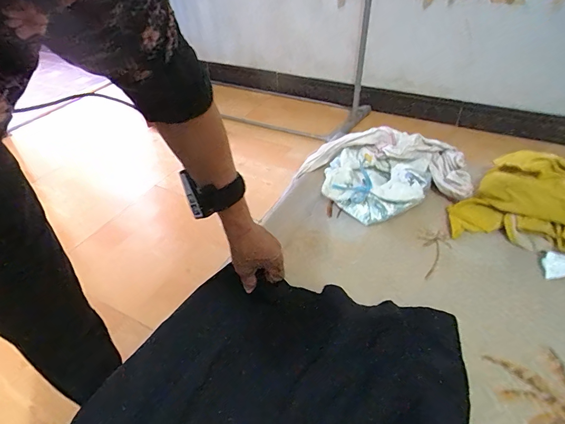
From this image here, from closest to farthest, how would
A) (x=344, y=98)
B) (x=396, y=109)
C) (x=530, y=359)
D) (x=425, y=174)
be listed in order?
(x=530, y=359)
(x=425, y=174)
(x=396, y=109)
(x=344, y=98)

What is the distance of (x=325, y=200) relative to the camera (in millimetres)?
697

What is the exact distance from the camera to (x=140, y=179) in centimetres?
161.4

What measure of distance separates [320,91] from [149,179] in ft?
3.746

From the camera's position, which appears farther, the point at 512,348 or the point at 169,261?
the point at 169,261

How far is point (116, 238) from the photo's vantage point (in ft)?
4.993

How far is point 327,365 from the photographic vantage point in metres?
0.478

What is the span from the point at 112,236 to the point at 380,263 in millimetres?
1275

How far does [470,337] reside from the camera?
48.3cm

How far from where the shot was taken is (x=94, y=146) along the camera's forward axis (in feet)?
5.322

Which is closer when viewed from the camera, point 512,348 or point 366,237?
point 512,348

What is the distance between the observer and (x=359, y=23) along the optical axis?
1721 mm

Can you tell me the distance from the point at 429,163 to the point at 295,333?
44.0 cm

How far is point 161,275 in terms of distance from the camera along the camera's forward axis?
4.980 ft

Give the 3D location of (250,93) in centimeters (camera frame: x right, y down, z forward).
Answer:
(-22.0, -80.4, 247.0)

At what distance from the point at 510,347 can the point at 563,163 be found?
382 mm

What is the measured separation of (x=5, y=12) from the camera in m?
0.145

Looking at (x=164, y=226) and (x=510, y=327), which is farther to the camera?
(x=164, y=226)

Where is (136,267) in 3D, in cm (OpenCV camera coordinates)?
(-60.5, 23.0, 150.3)

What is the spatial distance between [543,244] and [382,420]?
398 millimetres

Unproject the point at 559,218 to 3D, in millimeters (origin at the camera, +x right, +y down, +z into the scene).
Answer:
(447, 11, 586)

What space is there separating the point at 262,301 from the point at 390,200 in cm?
29.9

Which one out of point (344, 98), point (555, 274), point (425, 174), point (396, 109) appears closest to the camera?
point (555, 274)
